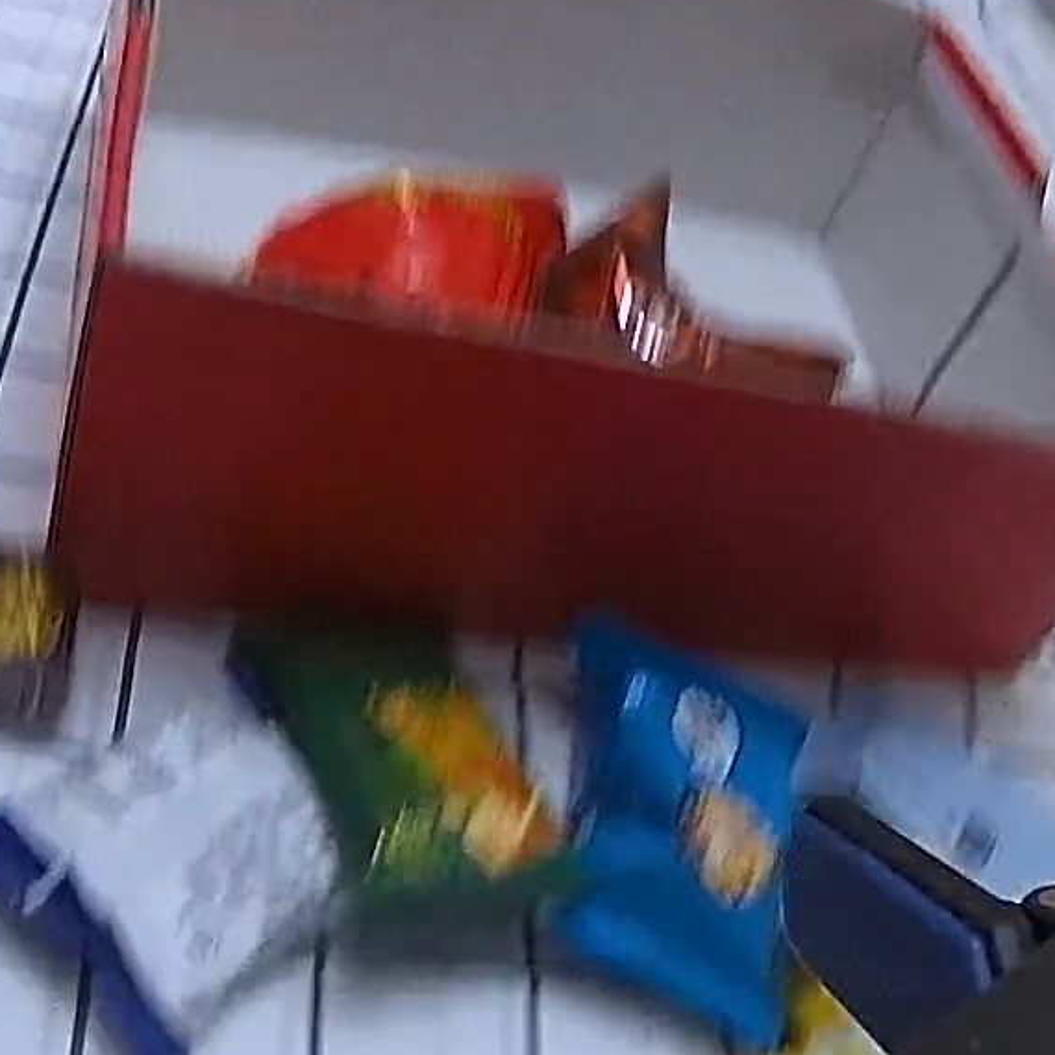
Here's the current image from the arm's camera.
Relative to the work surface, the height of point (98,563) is 19mm.
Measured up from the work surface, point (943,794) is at 24mm.
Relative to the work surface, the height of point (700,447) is 83mm.
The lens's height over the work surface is 266mm.
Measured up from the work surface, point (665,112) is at 39mm.
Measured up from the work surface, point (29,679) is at 18mm.
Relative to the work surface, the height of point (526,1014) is 0mm.
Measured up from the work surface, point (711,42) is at 69mm.
